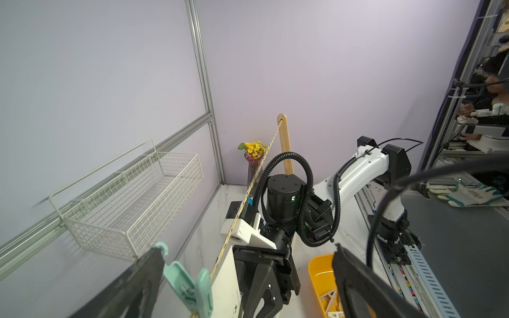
Say the move that gets the fingers lined up with the green clothespin.
[A] left 4.4 cm; down 6.3 cm
[B] left 4.4 cm; up 6.3 cm
[C] right 4.4 cm; up 6.3 cm
[D] right 4.4 cm; down 6.3 cm
A
Given the gripper's current pointing direction, how far ahead of the fingertips is the green clothespin?
[A] 3.1 cm
[B] 1.6 cm
B
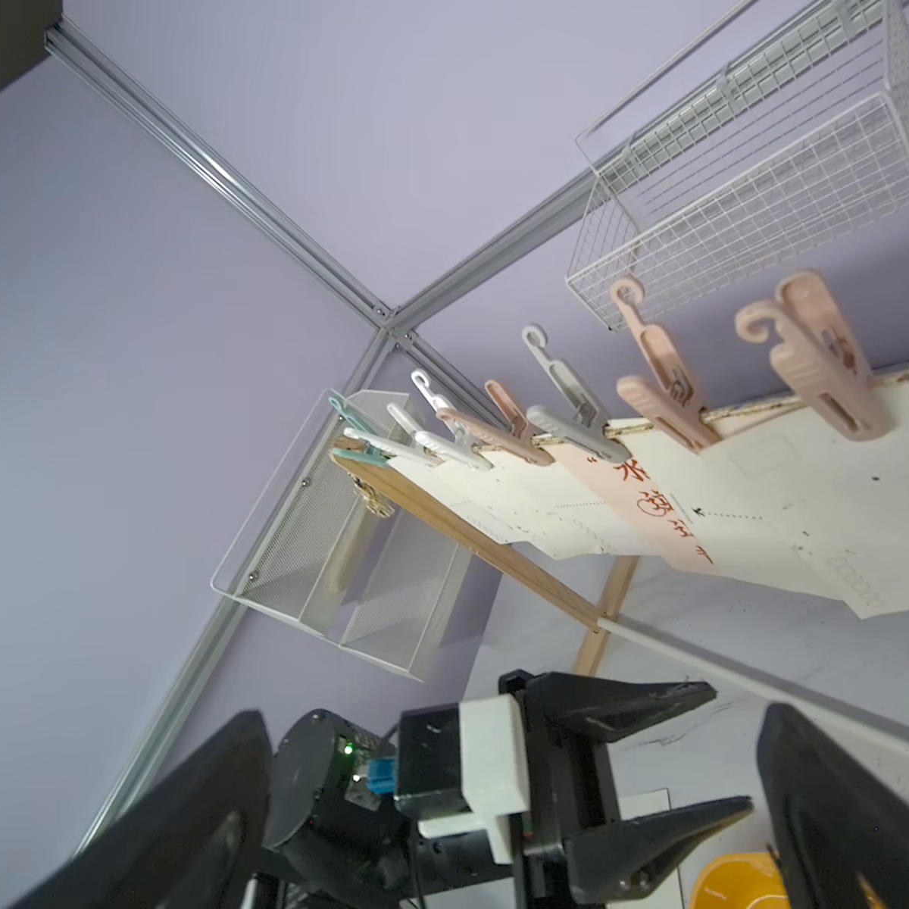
Say the move that gets the fingers lined up with the peach clothespin at x=821, y=364.
[A] left 9.1 cm; down 4.1 cm
[B] left 9.1 cm; up 4.1 cm
[C] right 9.1 cm; down 4.1 cm
[D] right 9.1 cm; up 4.1 cm
D
Given the gripper's current pointing direction, how far ahead of the fingertips is the pink clothespin at x=670, y=405?
[A] 2.4 cm
[B] 4.2 cm
[C] 7.2 cm
[D] 12.3 cm
D
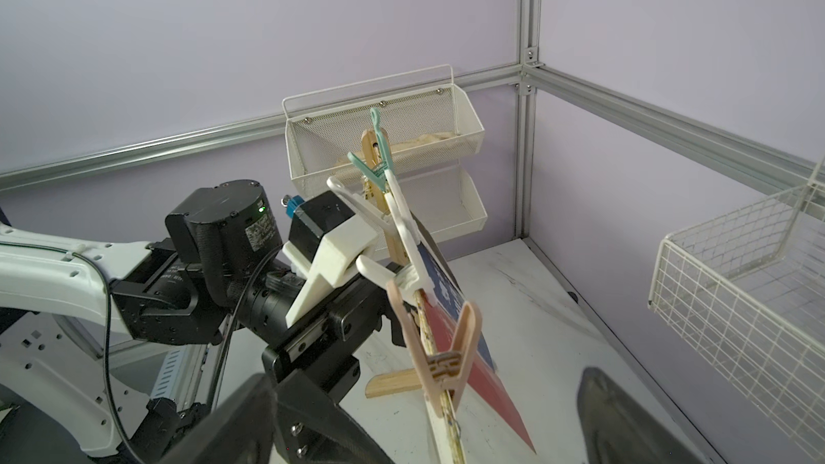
Given the gripper's current pointing direction, how far ahead of the fingertips is the wooden clothespin at x=438, y=371?
[A] 0.4 cm
[B] 4.1 cm
[C] 0.9 cm
[D] 2.0 cm
B
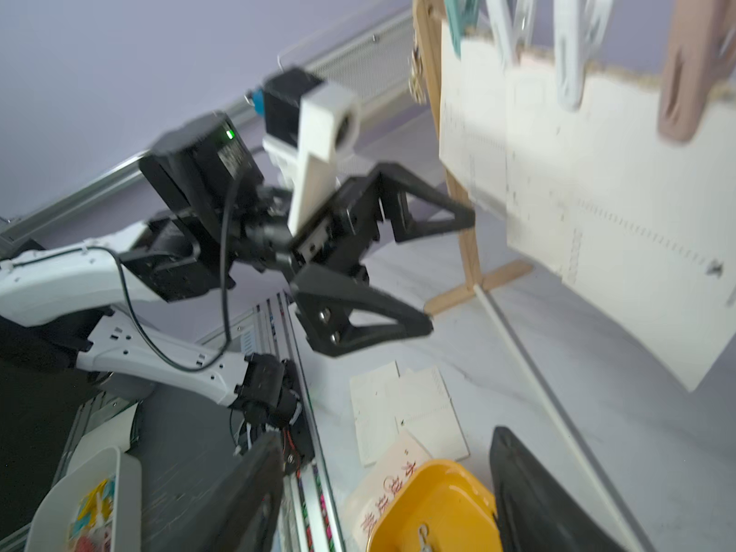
Given the gripper's current pointing direction, how far ahead of the fingertips is the white clothespin at x=585, y=33?
[A] 8.6 cm
[B] 12.8 cm
B
